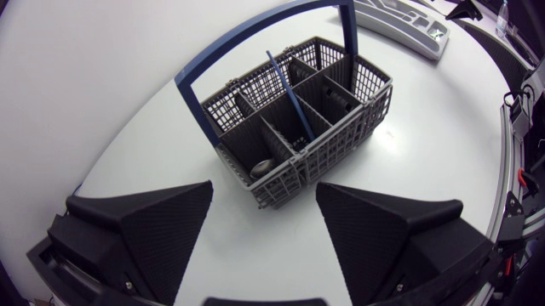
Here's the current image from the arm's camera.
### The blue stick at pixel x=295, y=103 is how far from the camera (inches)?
That's 8.8 in.

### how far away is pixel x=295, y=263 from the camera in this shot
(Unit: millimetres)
Close to 220 mm.

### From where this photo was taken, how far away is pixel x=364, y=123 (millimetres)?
Pixel x=364, y=123 sits about 221 mm away.

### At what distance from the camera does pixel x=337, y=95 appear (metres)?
Close to 0.233 m.

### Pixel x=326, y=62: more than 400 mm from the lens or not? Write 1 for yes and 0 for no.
0

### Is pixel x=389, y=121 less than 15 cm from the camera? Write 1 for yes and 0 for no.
0

